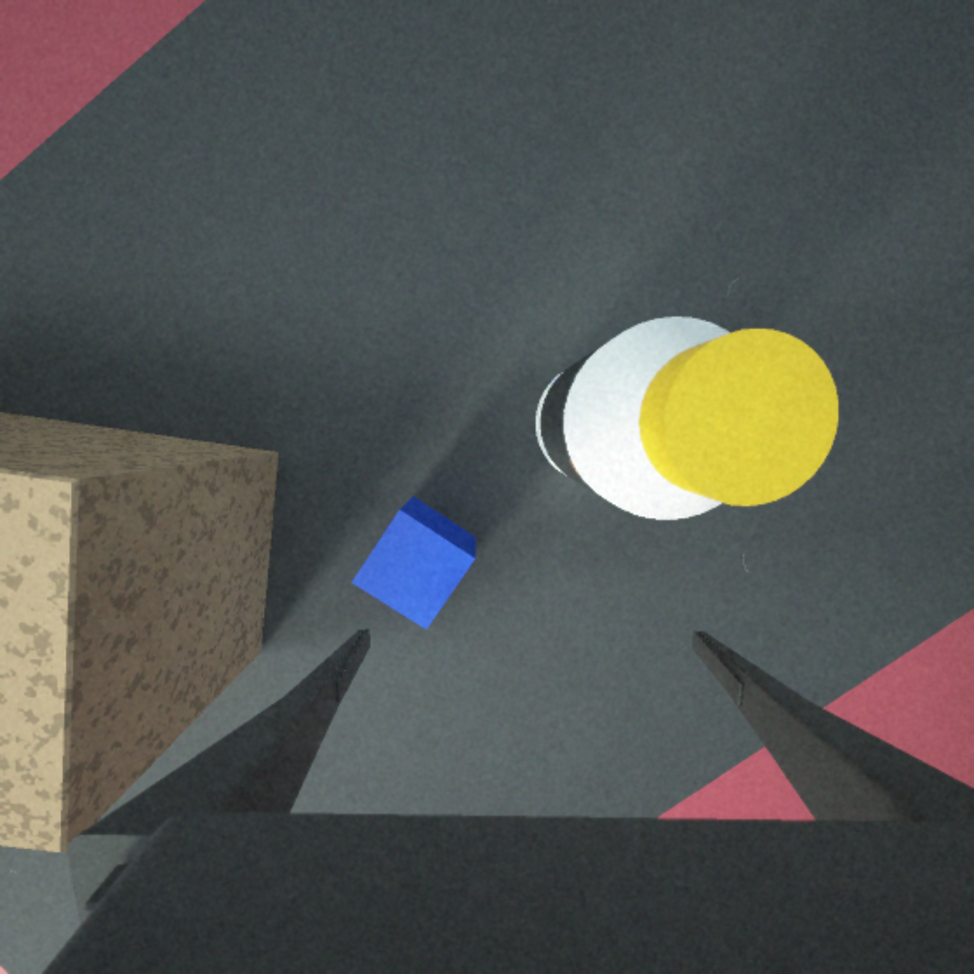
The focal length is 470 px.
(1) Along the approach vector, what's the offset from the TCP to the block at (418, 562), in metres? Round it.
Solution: 0.02 metres.
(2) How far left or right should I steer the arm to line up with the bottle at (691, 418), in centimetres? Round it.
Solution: Right: 2 centimetres.
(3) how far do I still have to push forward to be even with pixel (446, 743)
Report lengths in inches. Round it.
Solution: 2 inches.
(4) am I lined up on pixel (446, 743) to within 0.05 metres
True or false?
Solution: False.
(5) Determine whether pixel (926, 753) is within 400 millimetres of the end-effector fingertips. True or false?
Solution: True.
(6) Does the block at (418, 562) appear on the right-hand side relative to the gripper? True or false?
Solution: False.
